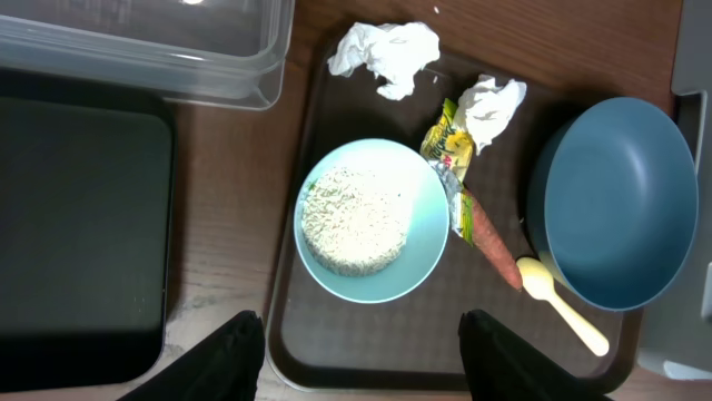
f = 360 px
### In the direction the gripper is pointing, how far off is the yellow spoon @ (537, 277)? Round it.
~0.21m

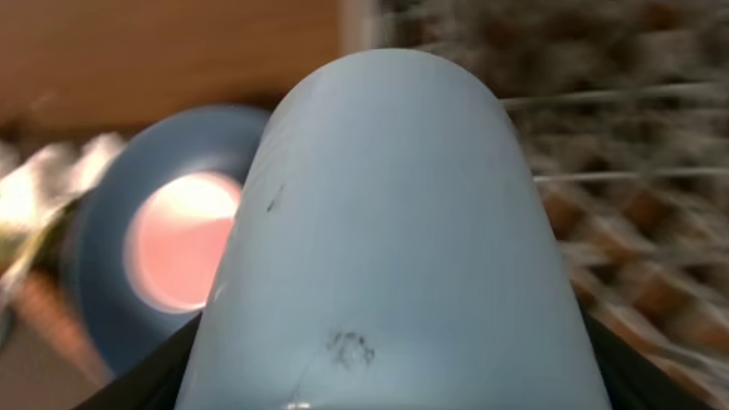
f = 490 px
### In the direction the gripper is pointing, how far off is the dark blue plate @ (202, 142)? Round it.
~0.26m

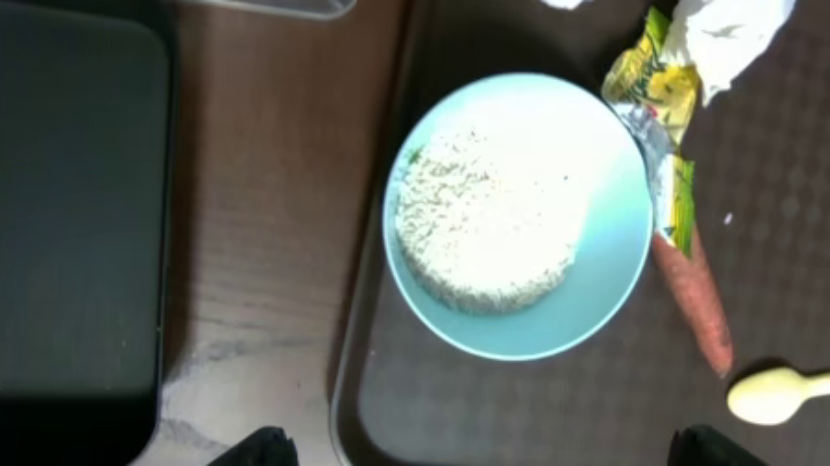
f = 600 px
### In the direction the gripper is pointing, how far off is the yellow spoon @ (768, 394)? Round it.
~0.20m

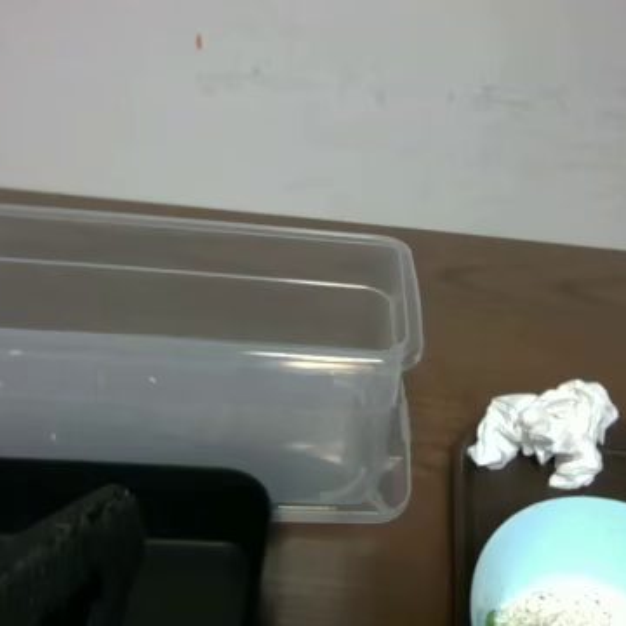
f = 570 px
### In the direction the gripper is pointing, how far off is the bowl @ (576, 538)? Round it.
~0.11m

